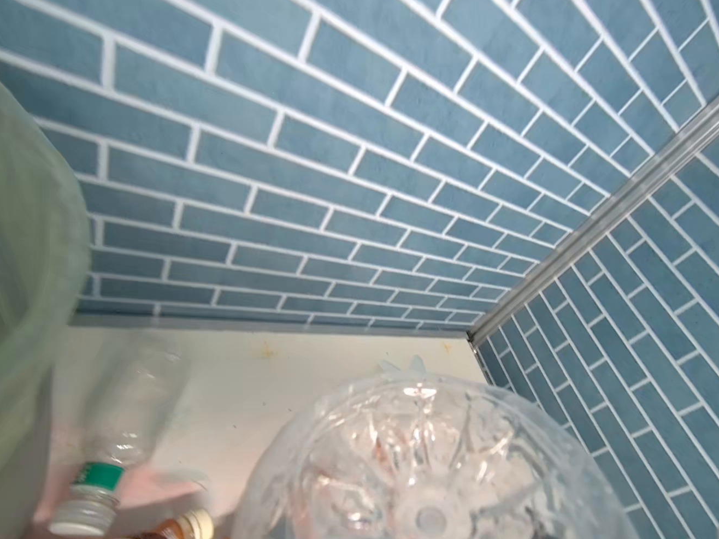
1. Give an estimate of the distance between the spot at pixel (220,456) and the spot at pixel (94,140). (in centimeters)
31.6 centimeters
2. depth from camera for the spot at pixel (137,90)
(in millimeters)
336 millimeters
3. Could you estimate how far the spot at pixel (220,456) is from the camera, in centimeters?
42.6 centimeters
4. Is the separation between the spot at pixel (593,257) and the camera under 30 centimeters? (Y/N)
N
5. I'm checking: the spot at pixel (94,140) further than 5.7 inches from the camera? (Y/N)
Y
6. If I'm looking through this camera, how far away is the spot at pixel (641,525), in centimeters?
51.8 centimeters
